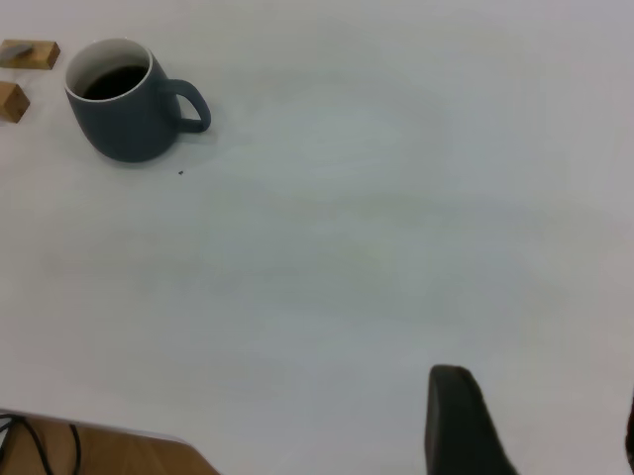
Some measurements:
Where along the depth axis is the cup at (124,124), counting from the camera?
Maybe 21.9 in.
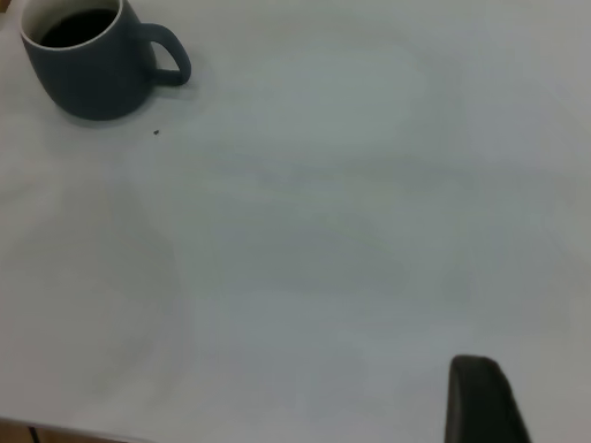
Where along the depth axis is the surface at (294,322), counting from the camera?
Maybe 20.0 in.
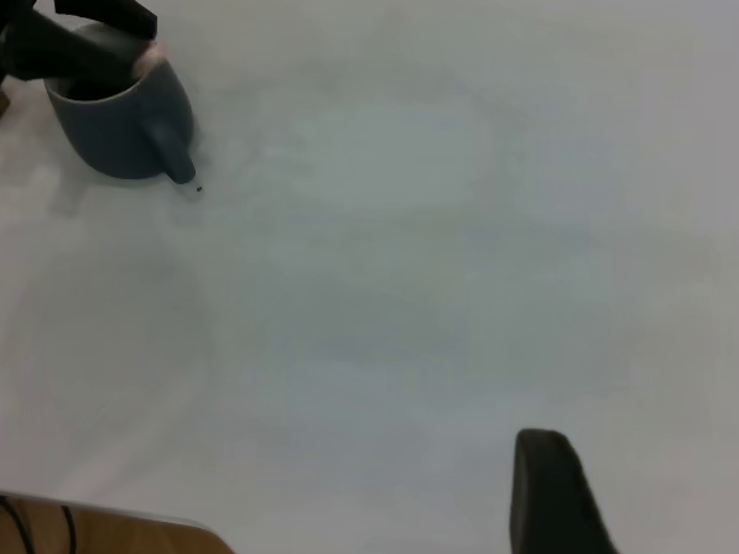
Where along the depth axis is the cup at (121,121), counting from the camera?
Maybe 21.5 in.
